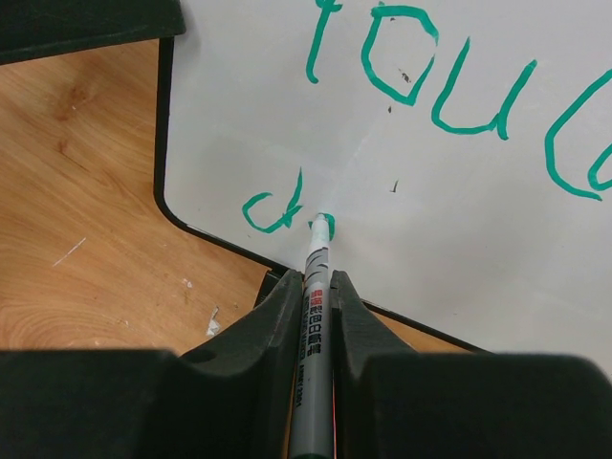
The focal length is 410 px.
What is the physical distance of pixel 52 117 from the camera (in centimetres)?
26.3

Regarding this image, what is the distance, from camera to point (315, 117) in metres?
0.17

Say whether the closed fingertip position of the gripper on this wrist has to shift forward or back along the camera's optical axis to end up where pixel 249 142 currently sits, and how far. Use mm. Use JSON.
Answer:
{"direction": "forward", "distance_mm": 36}

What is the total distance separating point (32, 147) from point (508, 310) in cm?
28.7

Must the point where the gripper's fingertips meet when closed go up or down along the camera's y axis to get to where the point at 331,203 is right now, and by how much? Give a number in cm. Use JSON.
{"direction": "up", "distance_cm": 3.1}

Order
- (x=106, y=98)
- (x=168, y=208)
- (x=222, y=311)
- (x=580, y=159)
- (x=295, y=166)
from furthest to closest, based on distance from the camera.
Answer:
1. (x=106, y=98)
2. (x=222, y=311)
3. (x=168, y=208)
4. (x=295, y=166)
5. (x=580, y=159)

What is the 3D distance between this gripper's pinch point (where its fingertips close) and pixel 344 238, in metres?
0.06

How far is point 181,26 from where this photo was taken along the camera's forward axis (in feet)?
0.49

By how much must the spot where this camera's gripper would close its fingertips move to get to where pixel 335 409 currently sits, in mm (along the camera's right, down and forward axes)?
(2, 22, -58)

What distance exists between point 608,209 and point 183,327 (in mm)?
221

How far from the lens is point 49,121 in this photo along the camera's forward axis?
26.2cm

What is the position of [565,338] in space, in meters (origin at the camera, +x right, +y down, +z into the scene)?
(0.133, 0.056, 0.200)

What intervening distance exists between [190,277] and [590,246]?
20.8 centimetres

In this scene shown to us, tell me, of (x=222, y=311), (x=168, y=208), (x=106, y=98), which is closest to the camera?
(x=168, y=208)

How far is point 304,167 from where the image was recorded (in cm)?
18.4

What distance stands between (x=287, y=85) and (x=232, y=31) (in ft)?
0.09

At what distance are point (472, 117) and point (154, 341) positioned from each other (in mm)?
205

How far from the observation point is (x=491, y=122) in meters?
0.15

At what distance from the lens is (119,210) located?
255mm

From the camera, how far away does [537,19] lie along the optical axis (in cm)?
12.3

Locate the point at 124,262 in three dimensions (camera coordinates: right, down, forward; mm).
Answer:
(-106, 19, 249)

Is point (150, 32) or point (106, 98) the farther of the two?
point (106, 98)

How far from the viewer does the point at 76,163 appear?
0.848 ft

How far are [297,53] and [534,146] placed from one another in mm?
95

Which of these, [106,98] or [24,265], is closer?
[24,265]

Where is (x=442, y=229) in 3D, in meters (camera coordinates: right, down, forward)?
(0.062, 0.000, 0.182)

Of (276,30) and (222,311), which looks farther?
(222,311)
